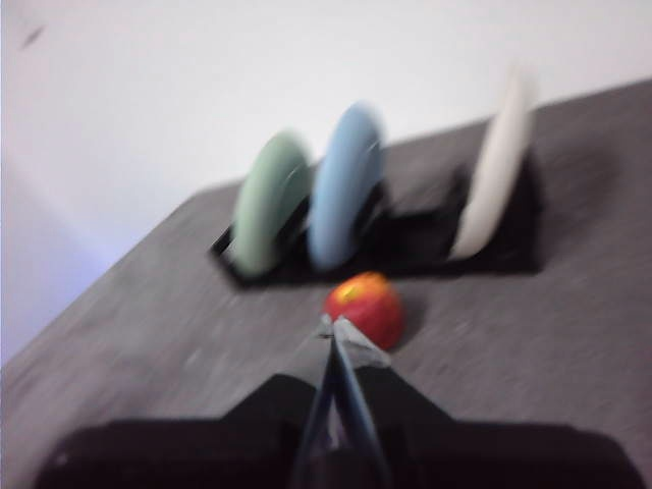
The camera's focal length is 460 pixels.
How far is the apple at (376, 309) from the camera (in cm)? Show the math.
True span ≈ 7.2 cm
Edge pixels: (336, 287), (403, 323)
Span in the image = √((403 - 336)² + (323 - 287)²) = 76 px
Depth = focal length · true span / span in the image = 460 · 7.2 / 76 = 43.6 cm
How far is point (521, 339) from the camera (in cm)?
38.7
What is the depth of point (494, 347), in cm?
39.1
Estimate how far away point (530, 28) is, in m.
0.67
